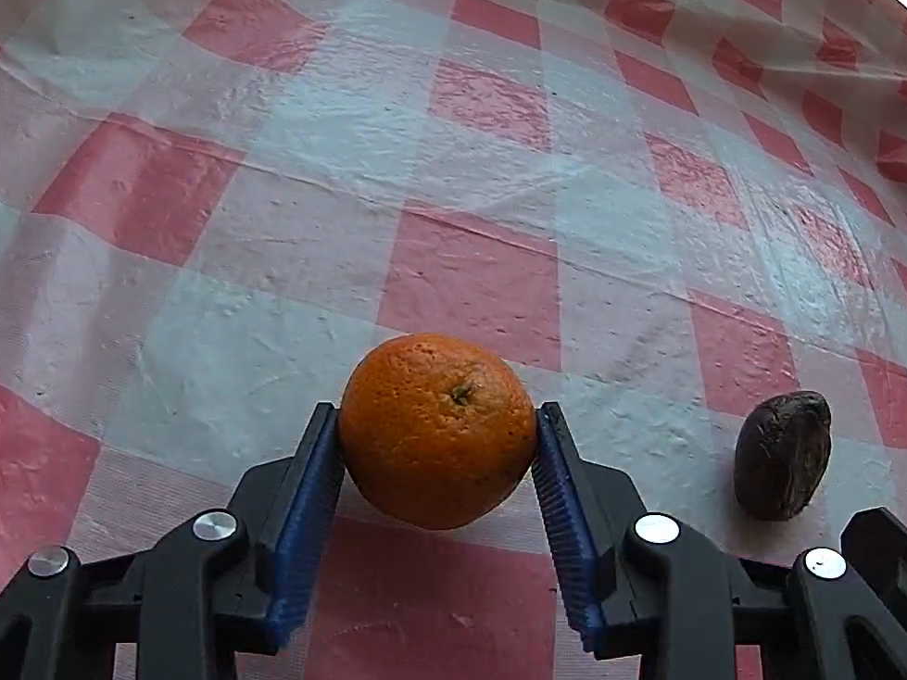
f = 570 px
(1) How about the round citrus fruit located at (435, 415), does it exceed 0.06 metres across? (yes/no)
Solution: no
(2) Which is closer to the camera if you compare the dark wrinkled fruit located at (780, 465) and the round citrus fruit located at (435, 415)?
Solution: the round citrus fruit
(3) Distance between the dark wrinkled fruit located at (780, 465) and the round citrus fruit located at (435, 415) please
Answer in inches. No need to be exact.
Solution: approximately 4 inches
